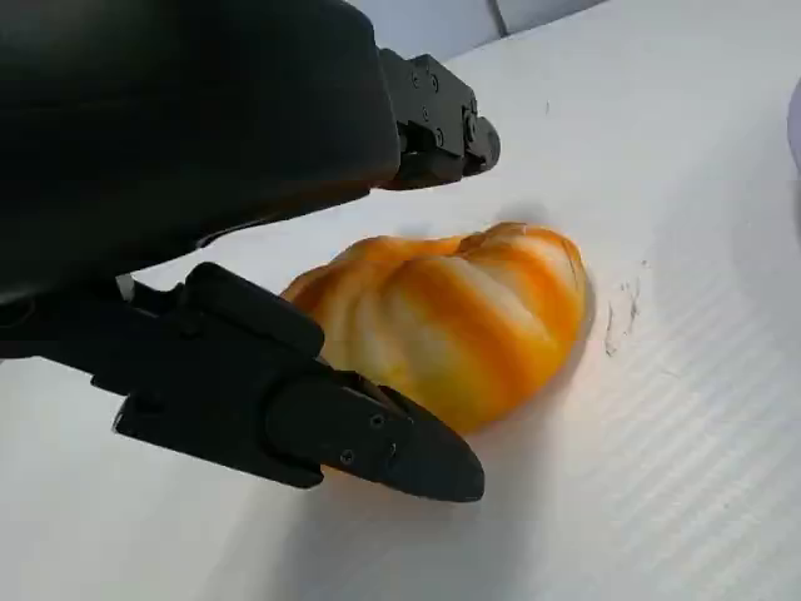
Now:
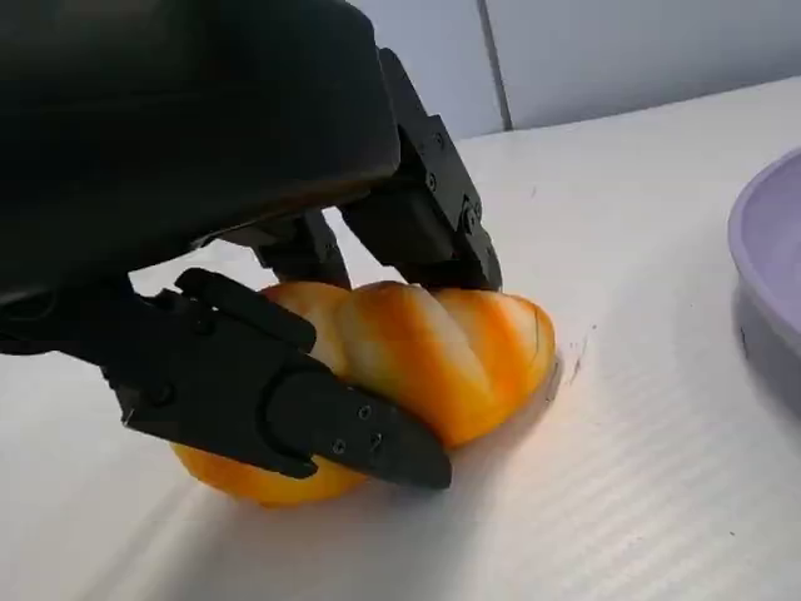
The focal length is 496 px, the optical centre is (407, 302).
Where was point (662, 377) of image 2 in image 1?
[730, 308]
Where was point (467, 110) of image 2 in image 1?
[455, 23]
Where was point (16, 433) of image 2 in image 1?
[93, 457]
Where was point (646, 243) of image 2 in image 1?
[684, 148]
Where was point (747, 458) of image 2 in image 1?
out of view
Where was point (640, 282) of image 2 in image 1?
[685, 197]
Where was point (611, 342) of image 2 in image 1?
[665, 274]
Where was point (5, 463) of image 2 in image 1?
[91, 488]
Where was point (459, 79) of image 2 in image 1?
out of view
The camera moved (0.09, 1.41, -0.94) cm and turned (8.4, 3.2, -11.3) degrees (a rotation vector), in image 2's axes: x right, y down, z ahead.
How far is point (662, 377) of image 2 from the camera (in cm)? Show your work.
Same point in image 1: (730, 308)
Lens distortion: small
Corrected for the turn = (730, 308) rotated by (-8.4, -3.2, 11.3) degrees = (684, 440)
Parallax in y = 440 - 377 = 63 px
Pixels from centre = 440 - 302 = 138 px
Depth = (focal length · move down - pixels from centre · move ahead) / parallax = (496 · 1.41 - 138 · (-0.94)) / 63 = (699.36 - (-129.72)) / 63 = 829.08 / 63 = 13.2 cm
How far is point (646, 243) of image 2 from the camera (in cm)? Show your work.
Same point in image 1: (684, 148)
Lens distortion: small
Corrected for the turn = (684, 148) rotated by (-8.4, -3.2, 11.3) degrees = (659, 278)
Parallax in y = 278 - 243 = 35 px
Pixels from centre = 278 - 302 = -24 px
Depth = (focal length · move down - pixels from centre · move ahead) / parallax = (496 · 1.41 - (-24) · (-0.94)) / 35 = (699.36 - 22.56) / 35 = 676.8 / 35 = 19.3 cm
